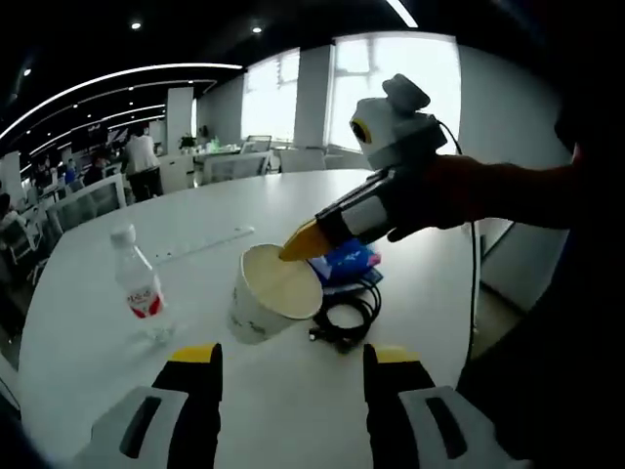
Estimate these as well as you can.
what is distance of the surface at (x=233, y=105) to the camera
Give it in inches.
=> 148.0in.
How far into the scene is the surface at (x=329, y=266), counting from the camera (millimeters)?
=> 383mm.
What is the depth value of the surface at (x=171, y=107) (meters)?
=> 3.230m.
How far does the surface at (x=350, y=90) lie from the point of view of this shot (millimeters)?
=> 2092mm.
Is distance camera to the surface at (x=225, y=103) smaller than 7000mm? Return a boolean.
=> True
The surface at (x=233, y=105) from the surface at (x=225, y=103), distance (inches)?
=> 17.9in.
